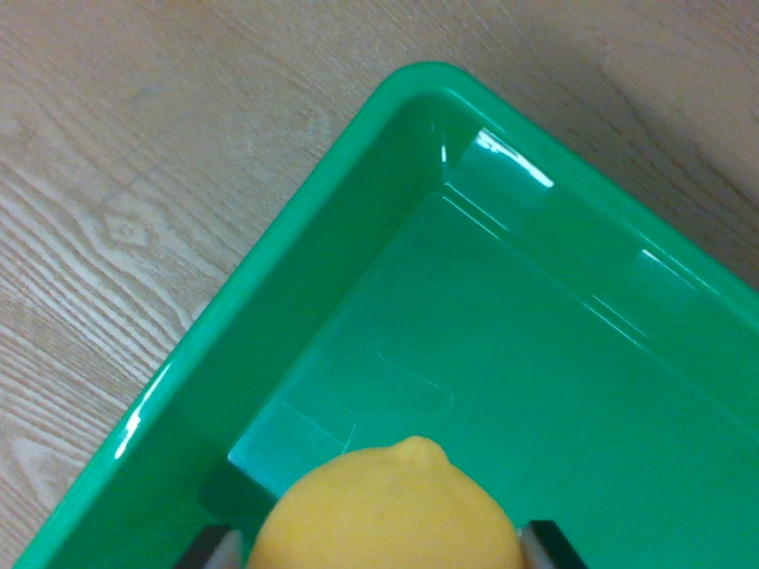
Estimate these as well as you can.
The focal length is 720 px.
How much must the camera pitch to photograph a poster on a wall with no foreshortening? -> 84 deg
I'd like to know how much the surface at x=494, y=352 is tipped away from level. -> 1 deg
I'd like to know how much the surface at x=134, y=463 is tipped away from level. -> 82 deg
